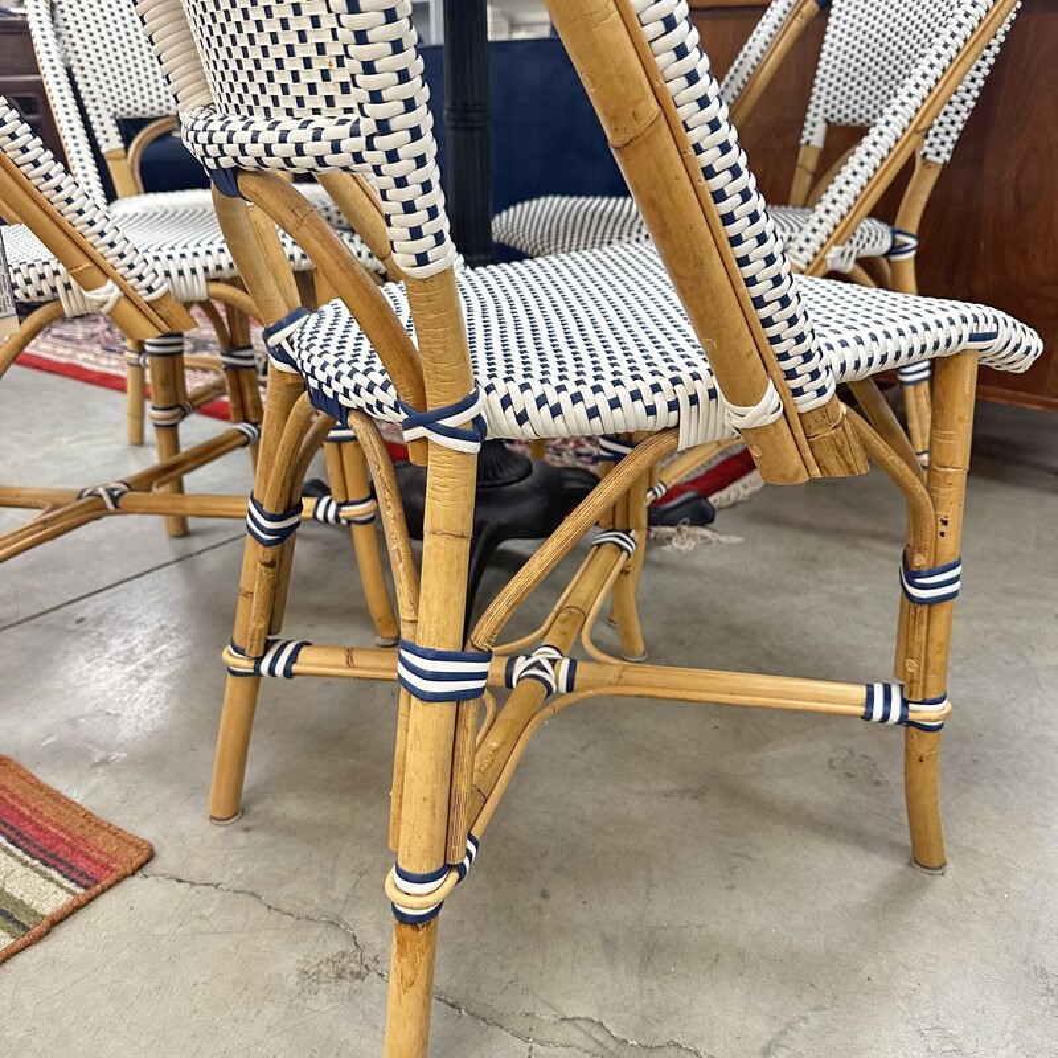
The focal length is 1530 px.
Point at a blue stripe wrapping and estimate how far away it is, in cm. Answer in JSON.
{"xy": [442, 672], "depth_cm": 95.7}
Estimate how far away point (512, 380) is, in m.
0.96
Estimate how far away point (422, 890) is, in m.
0.97
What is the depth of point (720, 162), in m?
0.86
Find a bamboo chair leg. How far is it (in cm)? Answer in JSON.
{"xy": [939, 615], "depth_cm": 110.2}
